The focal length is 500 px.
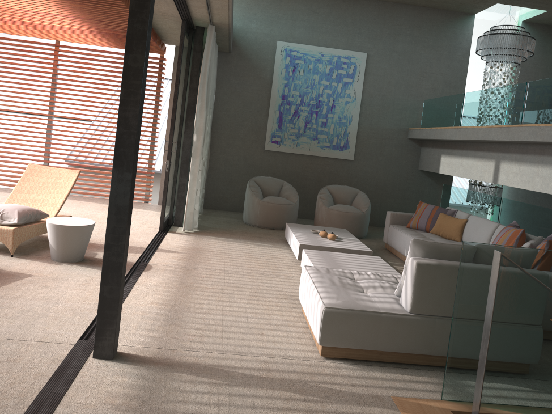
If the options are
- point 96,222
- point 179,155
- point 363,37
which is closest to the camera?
point 96,222

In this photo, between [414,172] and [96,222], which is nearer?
[96,222]

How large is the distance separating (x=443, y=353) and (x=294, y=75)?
6.69 meters

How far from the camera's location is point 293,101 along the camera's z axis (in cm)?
931

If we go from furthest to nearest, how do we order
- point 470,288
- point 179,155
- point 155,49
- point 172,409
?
point 155,49, point 179,155, point 470,288, point 172,409

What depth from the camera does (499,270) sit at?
2836 millimetres

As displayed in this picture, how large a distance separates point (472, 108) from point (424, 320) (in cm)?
505

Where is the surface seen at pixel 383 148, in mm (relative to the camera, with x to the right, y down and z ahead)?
(2083, -1133, 9626)

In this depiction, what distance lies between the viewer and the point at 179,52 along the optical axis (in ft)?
21.7

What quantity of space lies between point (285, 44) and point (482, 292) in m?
7.09

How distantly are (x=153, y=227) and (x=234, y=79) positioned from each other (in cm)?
343

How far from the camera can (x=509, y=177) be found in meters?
6.62

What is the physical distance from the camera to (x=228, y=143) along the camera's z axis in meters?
9.34

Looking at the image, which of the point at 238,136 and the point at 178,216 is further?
the point at 238,136

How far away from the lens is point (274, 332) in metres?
3.89

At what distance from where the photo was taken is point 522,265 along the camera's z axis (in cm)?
310

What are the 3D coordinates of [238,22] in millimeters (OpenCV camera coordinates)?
(-690, -3411, 9033)

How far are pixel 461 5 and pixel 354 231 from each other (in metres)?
4.69

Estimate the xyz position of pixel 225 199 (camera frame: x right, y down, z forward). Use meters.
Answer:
(-0.95, -0.14, 9.49)

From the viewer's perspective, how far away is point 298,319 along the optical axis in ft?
13.9

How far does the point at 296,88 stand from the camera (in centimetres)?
927

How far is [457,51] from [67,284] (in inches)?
323

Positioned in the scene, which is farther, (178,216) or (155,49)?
(155,49)
